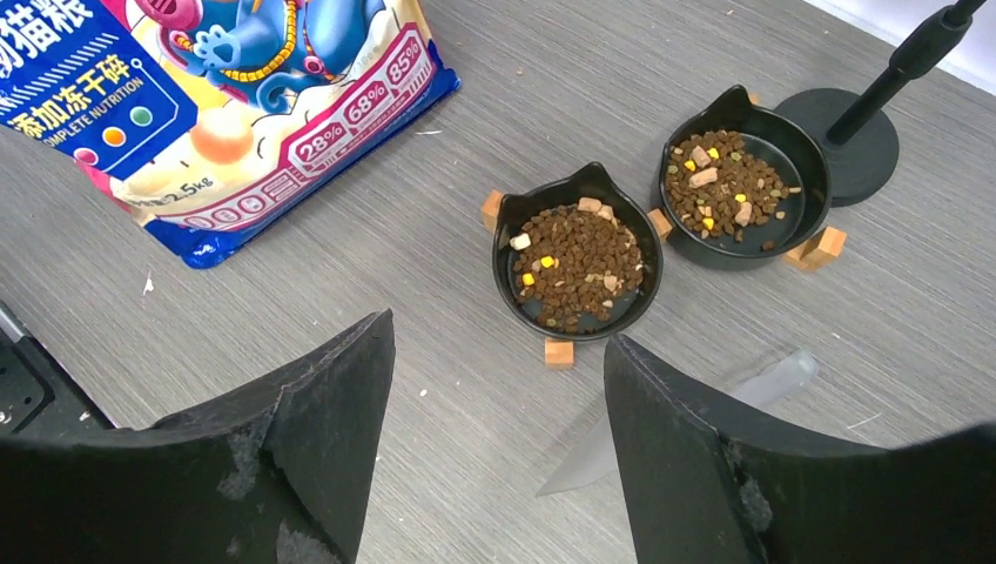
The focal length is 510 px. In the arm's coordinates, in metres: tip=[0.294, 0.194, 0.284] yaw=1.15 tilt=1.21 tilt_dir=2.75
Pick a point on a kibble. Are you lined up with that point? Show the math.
Kibble: at (579, 235)
Where the gripper would land if it went straight down: (523, 413)
Offset right in the image ≈ 0.048 m
Offset up in the image ≈ 0.132 m
Image right, in the arm's axes = (cos(yaw), sin(yaw)) = (cos(1.15), sin(1.15)) = (0.408, 0.913)
Image up, in the arm's axes = (-sin(yaw), cos(yaw)) = (-0.913, 0.408)
Move = offset right × image right + offset up × image up = 0.048 × (0.408, 0.913) + 0.132 × (-0.913, 0.408) = (-0.101, 0.098) m
Goal = tip + move = (0.294, 0.194) + (-0.101, 0.098) = (0.193, 0.292) m
Distance to move = √((-0.101)² + 0.098²) = 0.141 m
Lined up (within 0.02 m)? 0.141 ≥ 0.02, so no
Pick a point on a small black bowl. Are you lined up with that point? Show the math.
Small black bowl: at (590, 182)
Where the gripper would land if it went straight down: (523, 413)
Offset right in the image ≈ 0.057 m
Offset up in the image ≈ 0.169 m
Image right, in the arm's axes = (cos(yaw), sin(yaw)) = (cos(1.15), sin(1.15)) = (0.408, 0.913)
Image up, in the arm's axes = (-sin(yaw), cos(yaw)) = (-0.913, 0.408)
Move = offset right × image right + offset up × image up = 0.057 × (0.408, 0.913) + 0.169 × (-0.913, 0.408) = (-0.131, 0.121) m
Goal = tip + move = (0.294, 0.194) + (-0.131, 0.121) = (0.163, 0.315) m
Distance to move = √((-0.131)² + 0.121²) = 0.178 m
Lined up (within 0.02 m)? 0.178 ≥ 0.02, so no
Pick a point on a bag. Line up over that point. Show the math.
Bag: at (213, 102)
Where the gripper would land if it went straight down: (523, 413)
Offset right in the image ≈ -0.193 m
Offset up in the image ≈ 0.184 m
Image right, in the arm's axes = (cos(yaw), sin(yaw)) = (cos(1.15), sin(1.15)) = (0.408, 0.913)
Image up, in the arm's axes = (-sin(yaw), cos(yaw)) = (-0.913, 0.408)
Move = offset right × image right + offset up × image up = -0.193 × (0.408, 0.913) + 0.184 × (-0.913, 0.408) = (-0.247, -0.101) m
Goal = tip + move = (0.294, 0.194) + (-0.247, -0.101) = (0.047, 0.093) m
Distance to move = √((-0.247)² + (-0.101)²) = 0.267 m
Lined up before moving (within 0.02 m)? 0.267 ≥ 0.02, so no
